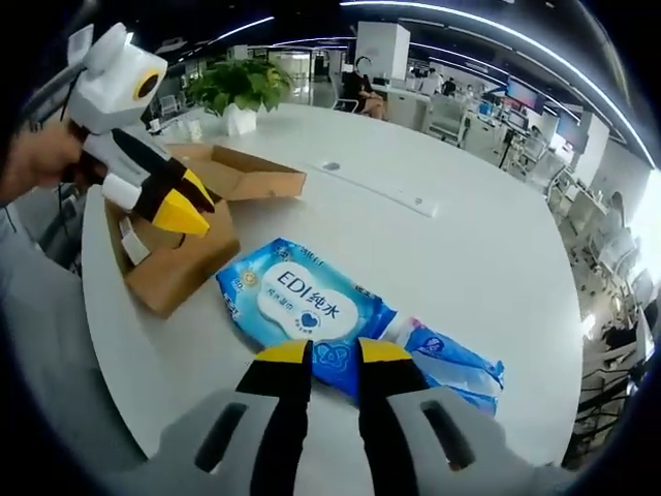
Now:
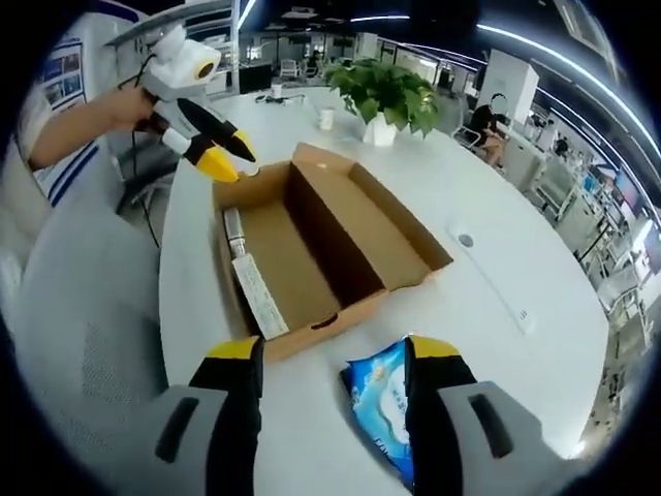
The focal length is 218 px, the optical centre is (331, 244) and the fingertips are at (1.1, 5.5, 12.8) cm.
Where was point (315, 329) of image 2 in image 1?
[174, 249]
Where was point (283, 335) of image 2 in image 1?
[147, 257]
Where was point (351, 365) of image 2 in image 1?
[217, 277]
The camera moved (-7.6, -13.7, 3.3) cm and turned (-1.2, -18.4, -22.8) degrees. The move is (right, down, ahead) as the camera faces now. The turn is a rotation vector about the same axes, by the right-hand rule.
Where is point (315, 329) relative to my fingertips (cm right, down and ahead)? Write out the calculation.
In image 1: (174, 249)
Lens distortion: too large to triangulate
Estimated depth ≈ 20.3 cm
Right of the camera ≈ -1.5 cm
Down from the camera ≈ 8.3 cm
Offset = (right, down, depth) - fingertips = (-1.5, 8.3, 20.3) - (1.1, 5.5, 12.8) = (-2.6, 2.8, 7.5) cm
Between the fingers? no
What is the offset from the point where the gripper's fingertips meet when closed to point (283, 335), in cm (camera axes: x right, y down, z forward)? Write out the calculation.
In image 1: (147, 257)
Lens distortion: too large to triangulate
Estimated depth ≈ 18.2 cm
Right of the camera ≈ -4.3 cm
Down from the camera ≈ 8.2 cm
Offset = (right, down, depth) - fingertips = (-4.3, 8.2, 18.2) - (1.1, 5.5, 12.8) = (-5.4, 2.7, 5.4) cm
Between the fingers? no
